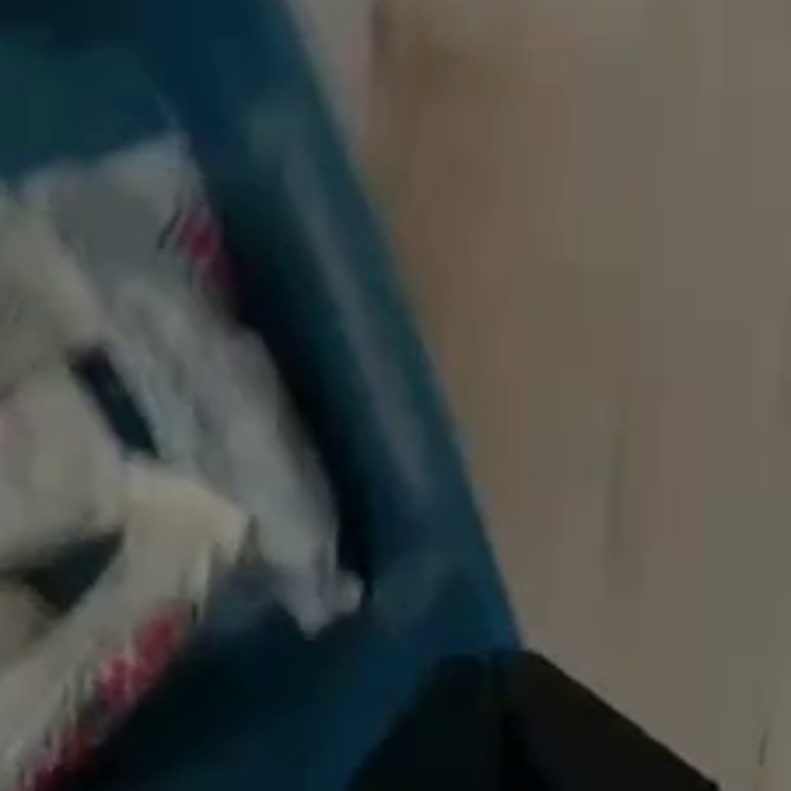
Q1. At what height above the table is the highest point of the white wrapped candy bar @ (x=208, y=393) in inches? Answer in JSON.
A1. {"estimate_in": 0.9}

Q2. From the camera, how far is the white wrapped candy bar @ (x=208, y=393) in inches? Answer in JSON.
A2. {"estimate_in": 7.0}

